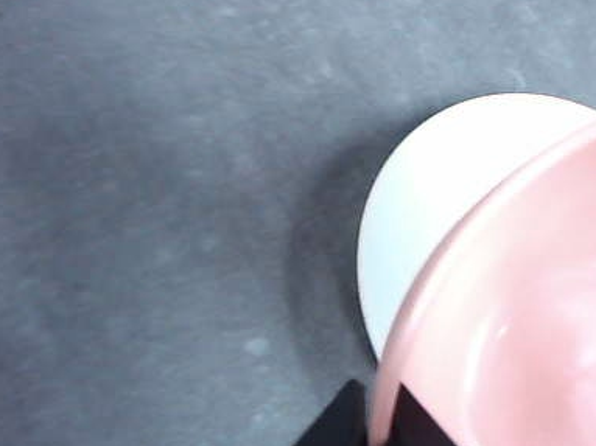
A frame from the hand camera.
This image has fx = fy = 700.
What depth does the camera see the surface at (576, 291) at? Estimated at 15.9 cm.
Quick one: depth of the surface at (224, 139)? 34.6 cm.
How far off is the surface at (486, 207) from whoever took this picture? That's 10.4 cm.
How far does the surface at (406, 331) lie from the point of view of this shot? That's 10.3 cm.
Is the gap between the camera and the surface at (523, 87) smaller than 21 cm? No
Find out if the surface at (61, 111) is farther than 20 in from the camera No
